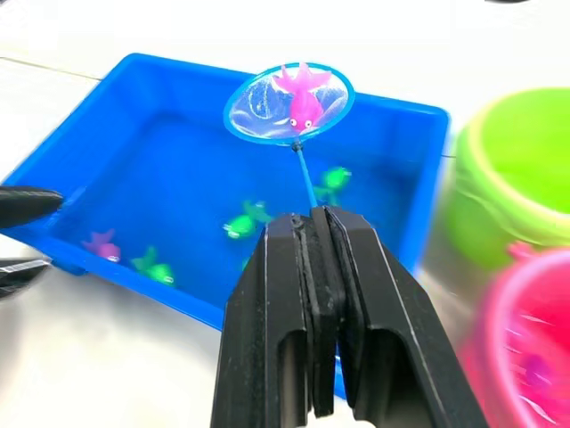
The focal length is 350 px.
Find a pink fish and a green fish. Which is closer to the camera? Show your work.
Pink fish: pixel (305, 106), depth ~ 20.1 cm
Green fish: pixel (242, 226), depth ~ 27.4 cm
Compare the depths: 20.1 < 27.4
Answer: pink fish
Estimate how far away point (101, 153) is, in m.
0.306
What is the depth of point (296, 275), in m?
0.063
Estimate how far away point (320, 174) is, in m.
0.297
